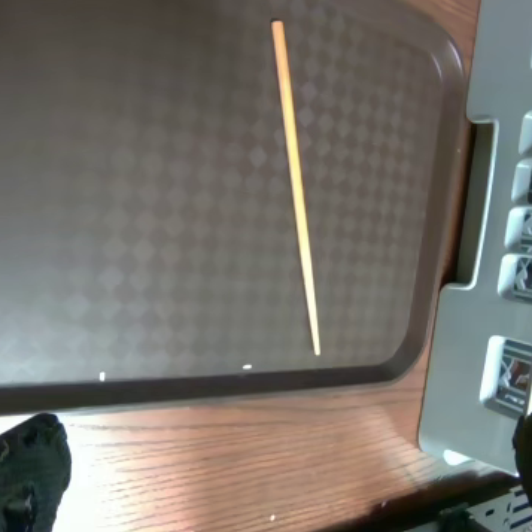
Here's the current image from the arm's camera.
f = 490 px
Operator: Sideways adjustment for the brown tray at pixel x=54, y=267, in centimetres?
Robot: left 13.2
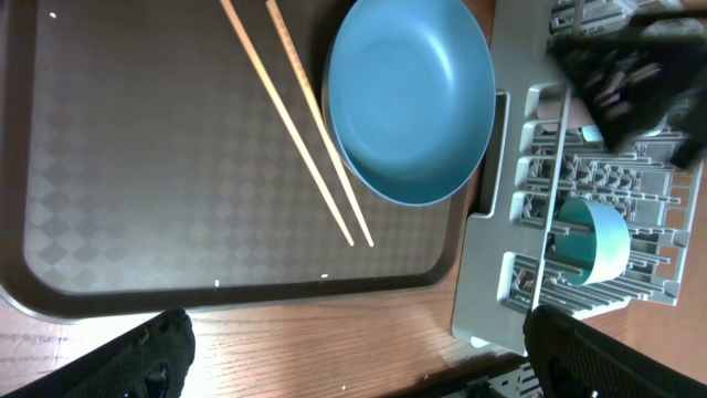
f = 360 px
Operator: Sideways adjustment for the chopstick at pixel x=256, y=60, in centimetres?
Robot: left 8.0
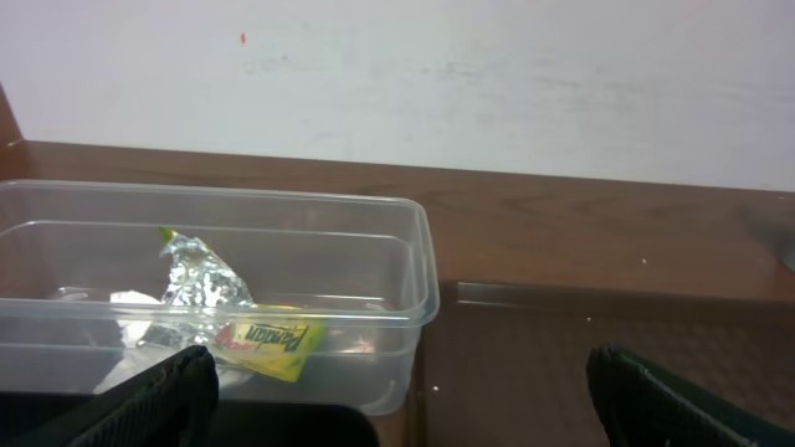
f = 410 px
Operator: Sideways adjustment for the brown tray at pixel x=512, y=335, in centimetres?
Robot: right 9.2
